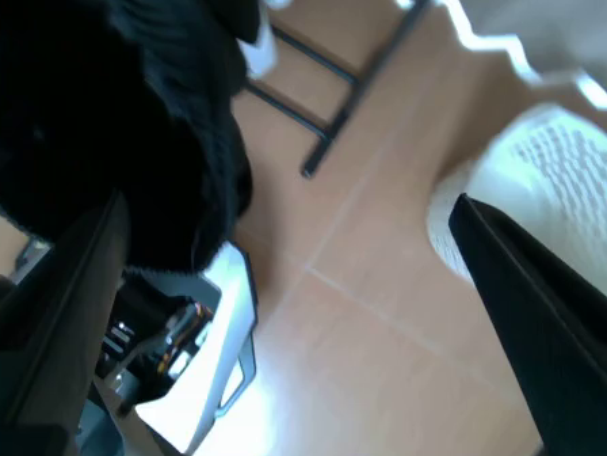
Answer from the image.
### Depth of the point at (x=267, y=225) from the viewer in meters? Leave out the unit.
1.22

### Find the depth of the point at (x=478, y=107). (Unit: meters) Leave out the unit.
1.23

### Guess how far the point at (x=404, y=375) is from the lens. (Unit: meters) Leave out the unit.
1.27

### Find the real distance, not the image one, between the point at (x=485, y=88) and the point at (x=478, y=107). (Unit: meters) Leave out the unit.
0.05

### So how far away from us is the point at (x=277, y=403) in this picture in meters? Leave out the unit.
1.25

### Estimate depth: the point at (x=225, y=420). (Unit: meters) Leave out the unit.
1.23

